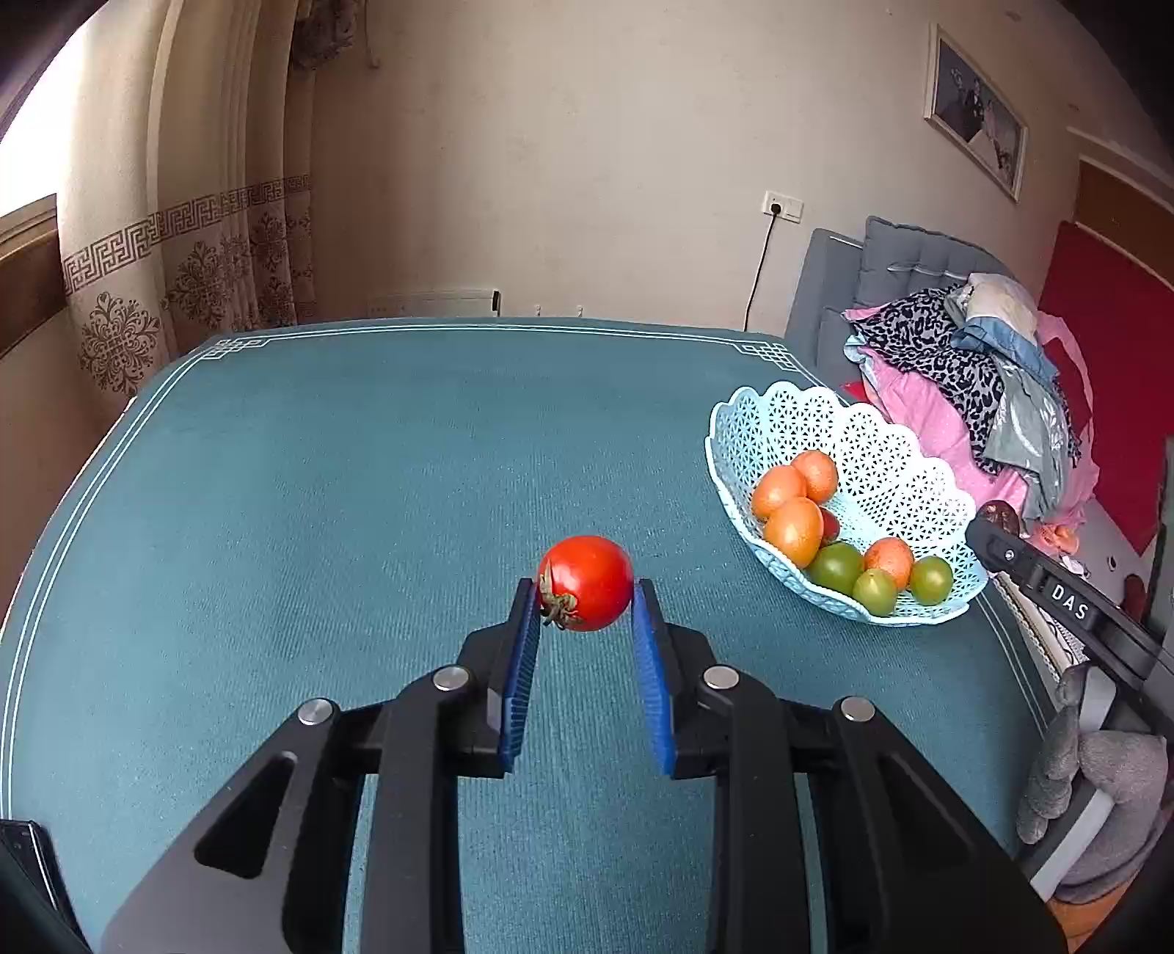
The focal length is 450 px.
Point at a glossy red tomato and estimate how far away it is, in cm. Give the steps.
Position in the image: (587, 584)
Opposite edges: (584, 536), (584, 632)
Span in the image = 632 - 536 = 96 px
True span ≈ 2.7 cm
Depth = focal length × true span / span in the image = 450 × 2.7 / 96 = 12.7 cm
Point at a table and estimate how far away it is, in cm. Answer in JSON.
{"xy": [329, 515], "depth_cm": 24.4}
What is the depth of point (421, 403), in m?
0.344
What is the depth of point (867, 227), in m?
1.228
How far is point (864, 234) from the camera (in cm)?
138.8
